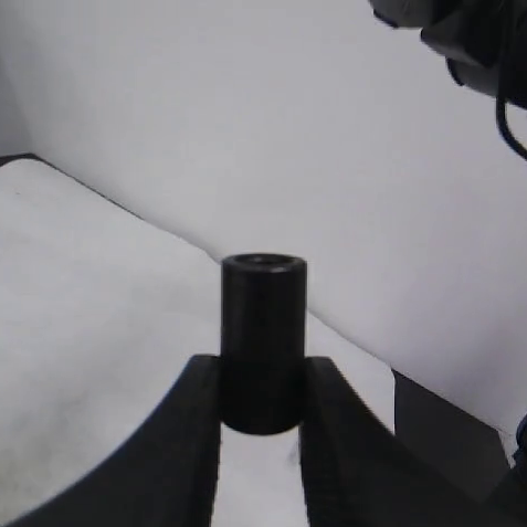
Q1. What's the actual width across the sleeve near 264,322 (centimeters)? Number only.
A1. 1.7

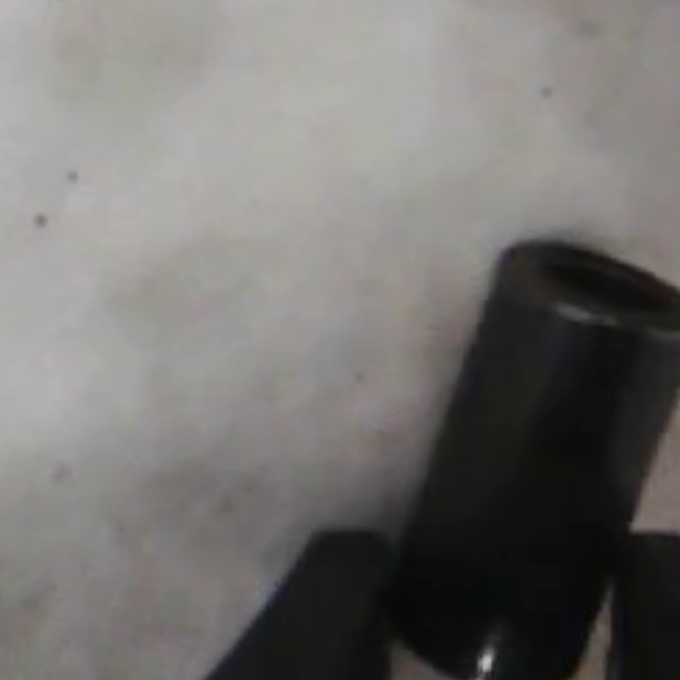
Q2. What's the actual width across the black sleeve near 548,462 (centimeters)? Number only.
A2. 1.7

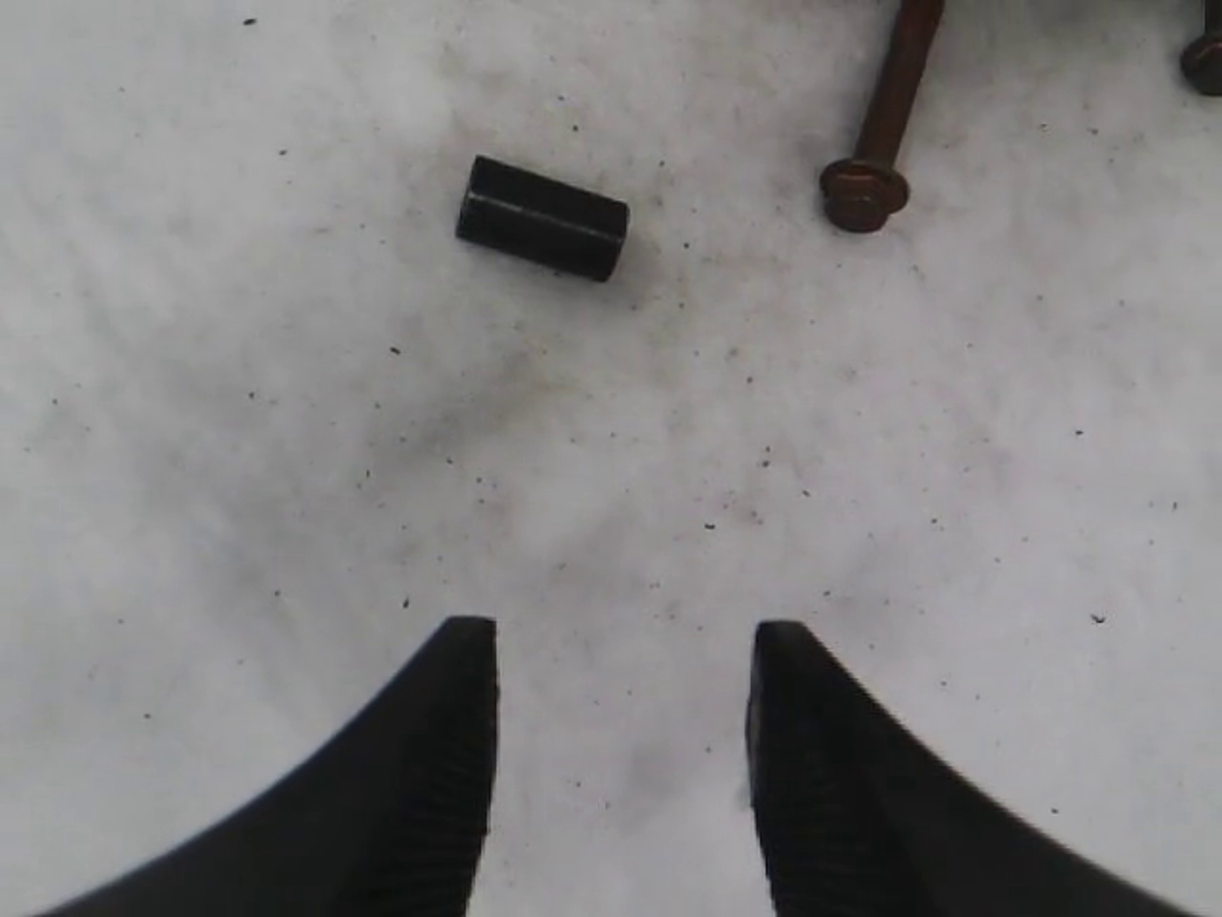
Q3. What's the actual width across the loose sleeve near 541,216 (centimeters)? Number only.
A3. 1.7

